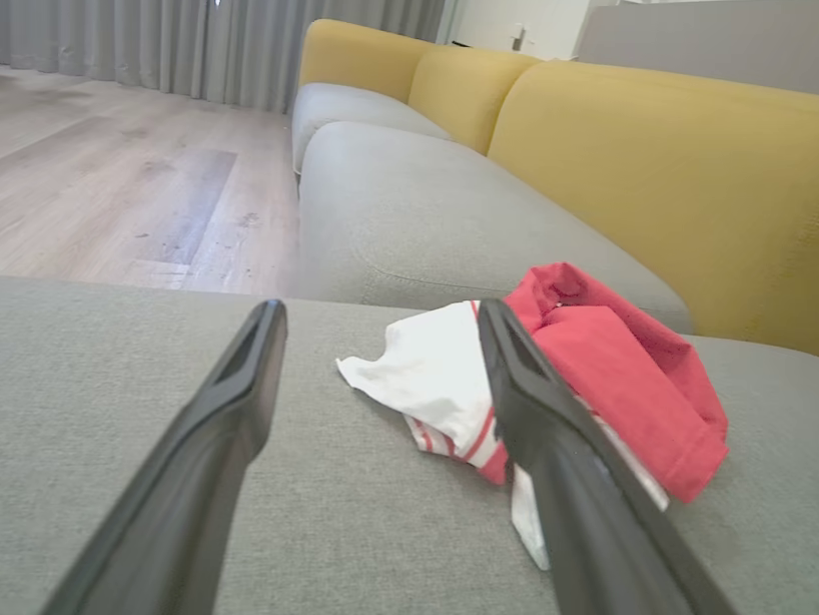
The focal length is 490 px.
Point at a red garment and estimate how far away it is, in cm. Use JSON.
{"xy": [625, 361], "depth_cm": 30.4}
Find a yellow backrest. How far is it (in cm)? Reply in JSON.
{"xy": [781, 195], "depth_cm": 69.0}
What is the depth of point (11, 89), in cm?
248.6
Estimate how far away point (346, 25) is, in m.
2.663
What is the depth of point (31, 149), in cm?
173.3
